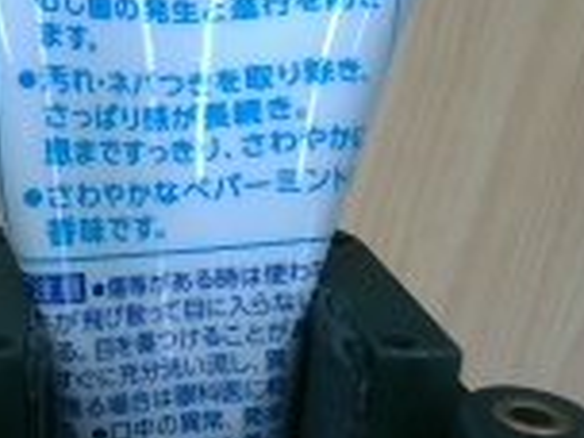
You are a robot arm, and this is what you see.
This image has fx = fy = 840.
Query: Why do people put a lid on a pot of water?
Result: A lid traps heat and steam, so the water boils faster.
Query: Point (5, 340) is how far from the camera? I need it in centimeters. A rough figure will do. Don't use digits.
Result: eight centimetres
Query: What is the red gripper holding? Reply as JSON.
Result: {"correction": "the gripper is black, not red", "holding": "a white tube with blue text"}
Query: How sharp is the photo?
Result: It is rather blurry and low in resolution, so the small print is hard to read.
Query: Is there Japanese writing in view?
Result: Yes, there is.
